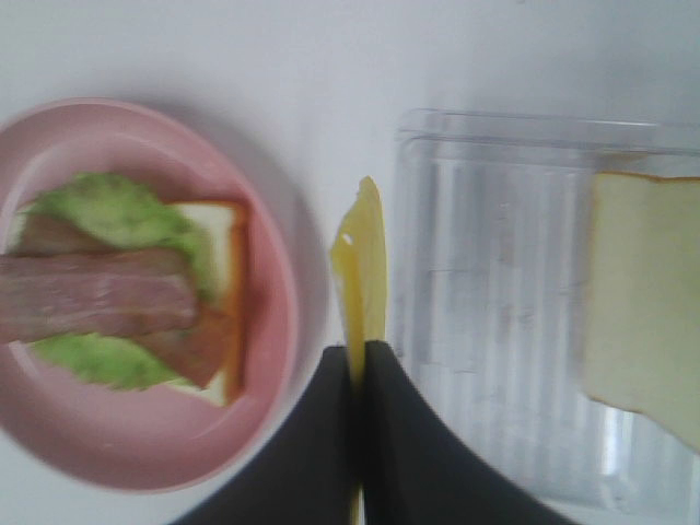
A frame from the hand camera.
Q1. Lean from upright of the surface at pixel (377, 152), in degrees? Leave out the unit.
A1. 90

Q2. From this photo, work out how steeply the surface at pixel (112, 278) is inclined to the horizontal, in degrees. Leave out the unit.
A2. 4

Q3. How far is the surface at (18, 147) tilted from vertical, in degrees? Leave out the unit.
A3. 38

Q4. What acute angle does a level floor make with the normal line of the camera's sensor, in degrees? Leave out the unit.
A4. 79

